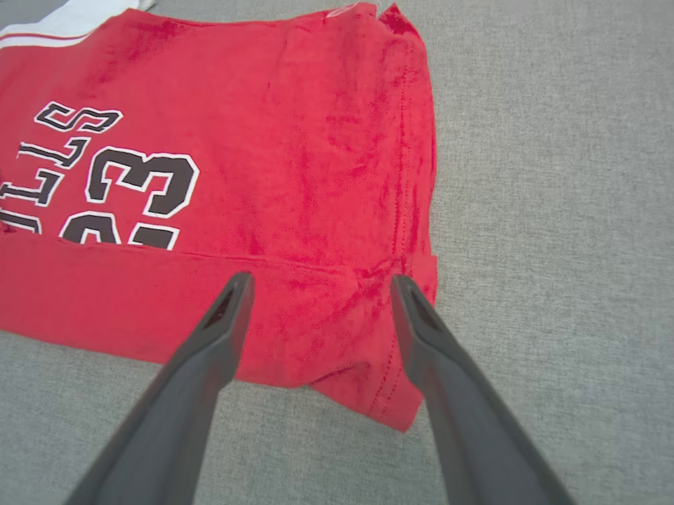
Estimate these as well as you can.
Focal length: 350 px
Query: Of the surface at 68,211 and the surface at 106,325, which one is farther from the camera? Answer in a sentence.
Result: The surface at 68,211 lies farther out.
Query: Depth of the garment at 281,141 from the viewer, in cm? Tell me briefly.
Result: Roughly 21.3 cm from the viewpoint.
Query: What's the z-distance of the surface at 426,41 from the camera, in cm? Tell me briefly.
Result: About 24.2 cm from the camera.
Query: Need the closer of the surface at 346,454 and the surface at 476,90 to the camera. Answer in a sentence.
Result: The surface at 346,454 is the nearer one.
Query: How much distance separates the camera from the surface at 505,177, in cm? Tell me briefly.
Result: Somewhere near 19.7 cm.
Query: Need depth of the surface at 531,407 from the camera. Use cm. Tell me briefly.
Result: Approximately 16.0 cm.
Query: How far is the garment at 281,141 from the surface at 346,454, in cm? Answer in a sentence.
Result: I'd say 17.6 cm.
